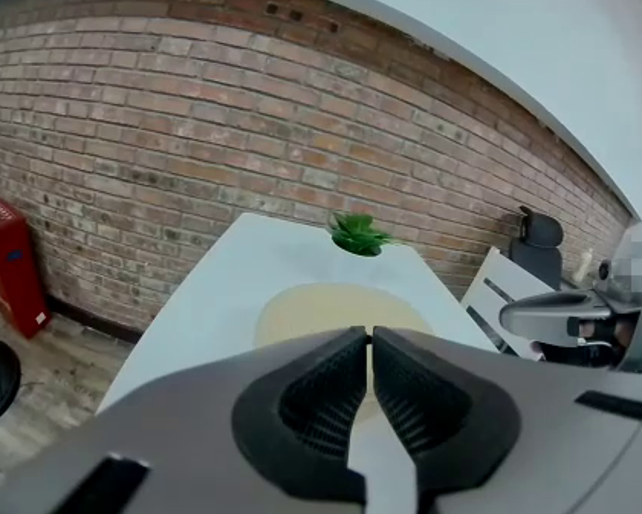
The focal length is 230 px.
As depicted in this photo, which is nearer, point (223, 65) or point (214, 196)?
point (223, 65)

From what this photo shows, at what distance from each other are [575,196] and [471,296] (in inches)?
39.00

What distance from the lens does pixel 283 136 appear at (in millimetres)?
641

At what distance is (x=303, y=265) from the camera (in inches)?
21.66

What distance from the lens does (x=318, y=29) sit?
0.485 m

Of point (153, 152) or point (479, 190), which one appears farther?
point (479, 190)

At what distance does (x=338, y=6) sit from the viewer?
17.56 inches

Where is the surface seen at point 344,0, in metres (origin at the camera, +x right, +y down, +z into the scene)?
(0.029, -0.672, 0.389)

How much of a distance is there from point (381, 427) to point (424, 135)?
78.7 cm

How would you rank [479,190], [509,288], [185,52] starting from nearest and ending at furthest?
1. [185,52]
2. [509,288]
3. [479,190]

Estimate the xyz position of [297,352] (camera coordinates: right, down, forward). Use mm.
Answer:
(-10, 38, 92)

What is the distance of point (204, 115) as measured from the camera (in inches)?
23.37

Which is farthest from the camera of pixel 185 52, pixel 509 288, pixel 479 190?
pixel 479 190

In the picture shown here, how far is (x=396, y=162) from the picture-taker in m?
0.698

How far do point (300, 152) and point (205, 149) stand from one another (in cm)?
29.5

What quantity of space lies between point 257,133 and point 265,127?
3.0cm

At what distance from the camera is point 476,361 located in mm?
69

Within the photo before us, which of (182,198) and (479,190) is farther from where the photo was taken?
(479,190)

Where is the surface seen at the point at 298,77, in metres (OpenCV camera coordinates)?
(-0.085, -0.516, 0.556)

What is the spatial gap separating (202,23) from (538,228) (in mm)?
1405

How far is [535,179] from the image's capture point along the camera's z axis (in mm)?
755

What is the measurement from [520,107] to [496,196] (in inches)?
15.81

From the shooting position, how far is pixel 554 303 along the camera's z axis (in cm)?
15.4
